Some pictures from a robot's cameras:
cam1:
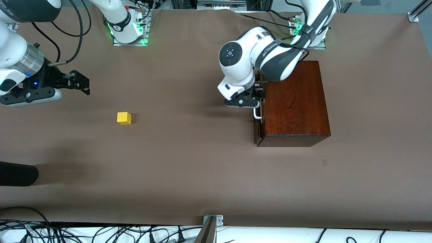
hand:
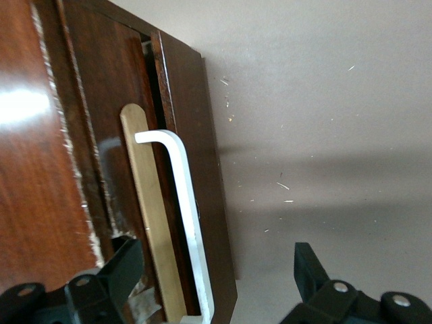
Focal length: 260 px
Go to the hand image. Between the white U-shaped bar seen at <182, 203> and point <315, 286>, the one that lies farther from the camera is the white U-shaped bar seen at <182, 203>.
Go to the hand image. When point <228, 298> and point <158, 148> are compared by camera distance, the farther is point <228, 298>.
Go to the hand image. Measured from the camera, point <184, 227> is 7.6 in away.
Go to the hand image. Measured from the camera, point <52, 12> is 5.2 in away.
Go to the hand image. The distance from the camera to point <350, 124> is 11.2 in.
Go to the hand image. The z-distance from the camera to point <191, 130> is 10.0 in.
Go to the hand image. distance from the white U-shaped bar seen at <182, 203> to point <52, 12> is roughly 5.2 in
